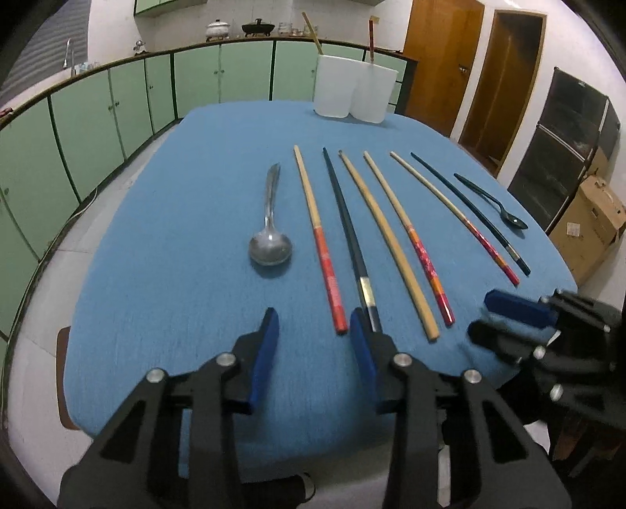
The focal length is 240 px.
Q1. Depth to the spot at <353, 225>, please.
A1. 19.1 cm

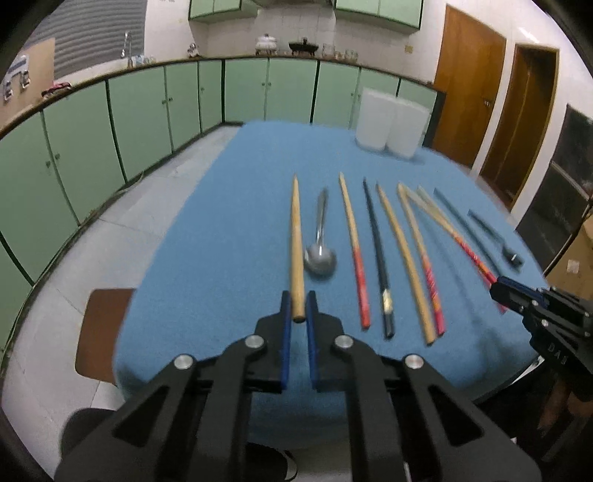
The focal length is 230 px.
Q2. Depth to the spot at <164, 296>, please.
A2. 16.3 cm

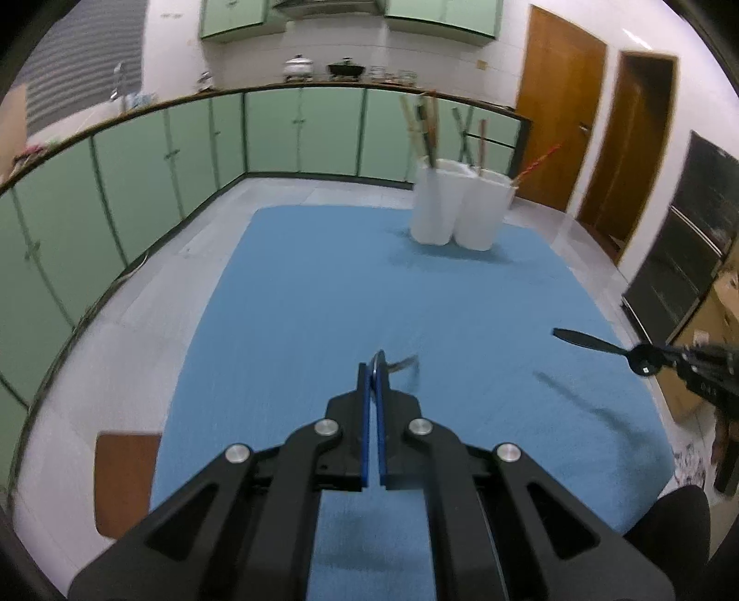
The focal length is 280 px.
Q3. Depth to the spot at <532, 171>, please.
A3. 222.0 cm

